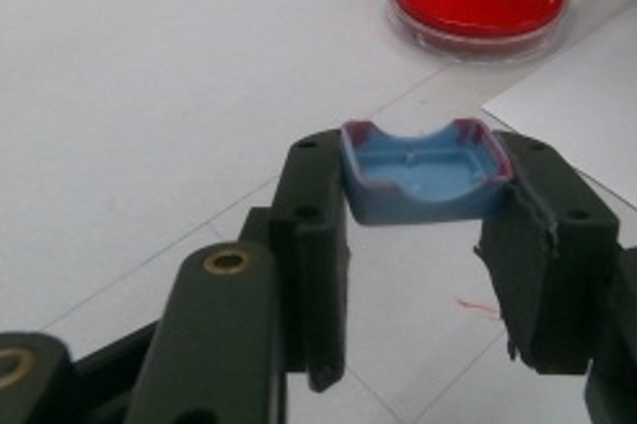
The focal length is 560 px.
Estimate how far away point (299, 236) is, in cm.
8.3
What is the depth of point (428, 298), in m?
0.167
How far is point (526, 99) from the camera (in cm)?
22.0
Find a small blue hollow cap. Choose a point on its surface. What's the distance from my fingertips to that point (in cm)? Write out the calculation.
Where the fingertips would meet: pixel (403, 208), depth ~ 10.8 cm
Small blue hollow cap: pixel (420, 179), depth ~ 11.1 cm
Forward = object depth - fingertip depth = 11.1 - 10.8 = 0.3 cm
Right of the fingertips ~ 0.4 cm
Down from the fingertips ~ -0.6 cm
Distance = sqrt(forward**2 + right**2 + down**2) = sqrt(0.3**2 + 0.4**2 + (-0.6)**2) = 0.8 cm
